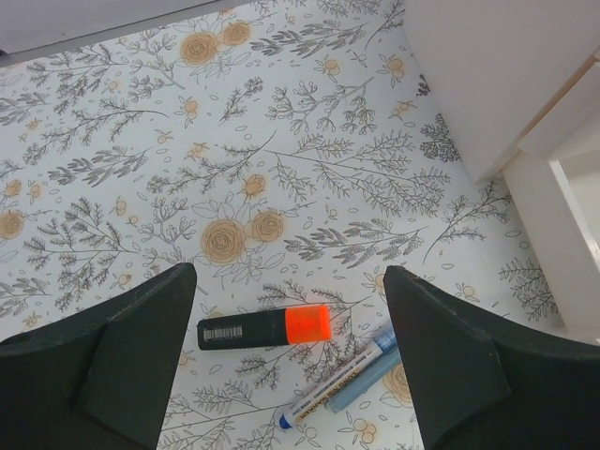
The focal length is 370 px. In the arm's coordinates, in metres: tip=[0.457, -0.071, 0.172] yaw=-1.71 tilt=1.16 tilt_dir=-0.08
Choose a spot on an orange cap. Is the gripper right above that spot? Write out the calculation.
Orange cap: pixel (307, 322)
Spot straight below the gripper: (318, 302)
Error right in the picture ≈ -0.008 m
Error up in the picture ≈ -0.016 m
Picture right, in the arm's axes = (cos(yaw), sin(yaw)) = (cos(-1.71), sin(-1.71)) = (-0.139, -0.990)
Picture up, in the arm's axes = (-sin(yaw), cos(yaw)) = (0.990, -0.139)
Move = error right · picture right + error up · picture up = -0.008 · (-0.139, -0.990) + (-0.016) · (0.990, -0.139) = (-0.015, 0.010) m
Goal = tip + move = (0.457, -0.071) + (-0.015, 0.010) = (0.442, -0.061) m
Distance to move = √((-0.015)² + 0.010²) = 0.018 m
Lined up (within 0.02 m)? 0.018 < 0.02, so yes
